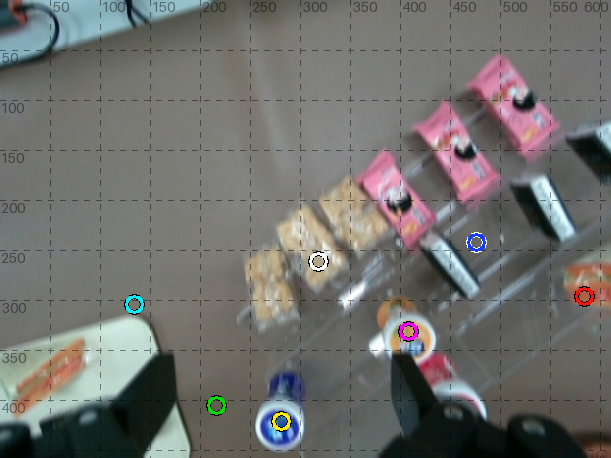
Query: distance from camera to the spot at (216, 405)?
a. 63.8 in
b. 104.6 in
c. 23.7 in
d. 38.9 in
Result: c. 23.7 in
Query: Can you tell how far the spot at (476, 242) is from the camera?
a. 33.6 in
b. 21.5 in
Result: b. 21.5 in
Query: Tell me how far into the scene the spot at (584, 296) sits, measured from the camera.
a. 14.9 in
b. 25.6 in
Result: a. 14.9 in
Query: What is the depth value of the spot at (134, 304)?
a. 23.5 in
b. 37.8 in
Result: a. 23.5 in
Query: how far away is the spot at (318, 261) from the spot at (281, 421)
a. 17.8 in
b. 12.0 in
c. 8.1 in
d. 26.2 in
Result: c. 8.1 in
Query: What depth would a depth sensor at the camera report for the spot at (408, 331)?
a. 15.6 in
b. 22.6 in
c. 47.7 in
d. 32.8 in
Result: a. 15.6 in
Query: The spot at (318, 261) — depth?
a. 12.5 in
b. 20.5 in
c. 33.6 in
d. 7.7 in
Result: b. 20.5 in
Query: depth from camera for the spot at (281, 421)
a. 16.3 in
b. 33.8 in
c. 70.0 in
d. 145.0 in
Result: a. 16.3 in
